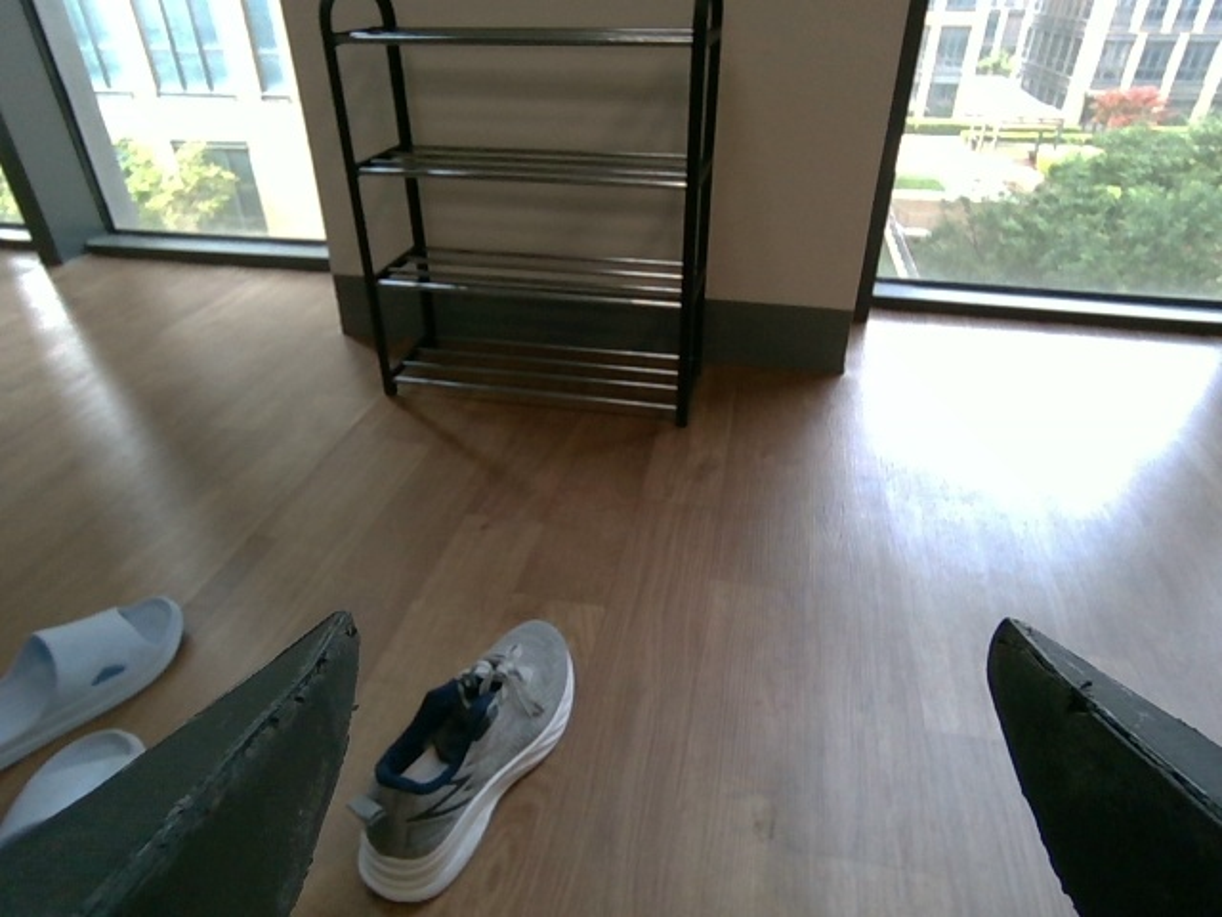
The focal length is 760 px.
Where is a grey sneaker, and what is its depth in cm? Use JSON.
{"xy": [466, 755], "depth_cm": 60.1}
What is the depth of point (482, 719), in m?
0.614
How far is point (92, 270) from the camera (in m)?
1.824
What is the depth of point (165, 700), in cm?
73.8
